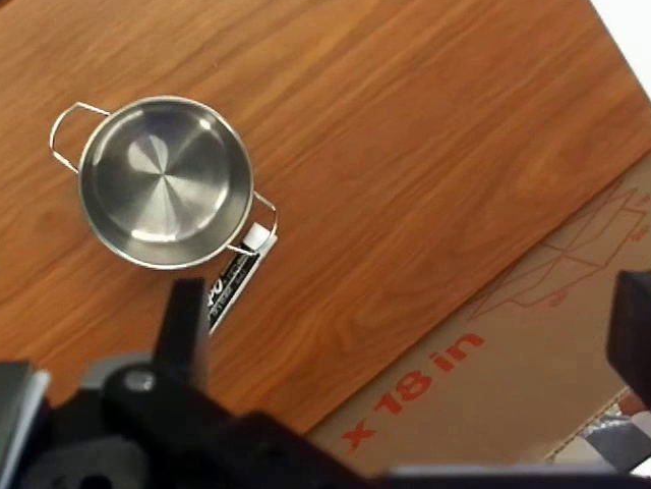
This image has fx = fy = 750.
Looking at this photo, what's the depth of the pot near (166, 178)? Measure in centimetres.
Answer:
46.1 centimetres.
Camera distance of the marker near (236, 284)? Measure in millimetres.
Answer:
478 millimetres.
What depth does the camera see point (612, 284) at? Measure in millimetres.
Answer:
445 millimetres.
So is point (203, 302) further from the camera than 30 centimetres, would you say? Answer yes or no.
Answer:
No.
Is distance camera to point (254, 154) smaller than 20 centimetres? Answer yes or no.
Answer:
No.
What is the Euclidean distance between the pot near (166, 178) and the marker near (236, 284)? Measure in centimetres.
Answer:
8.1 centimetres.
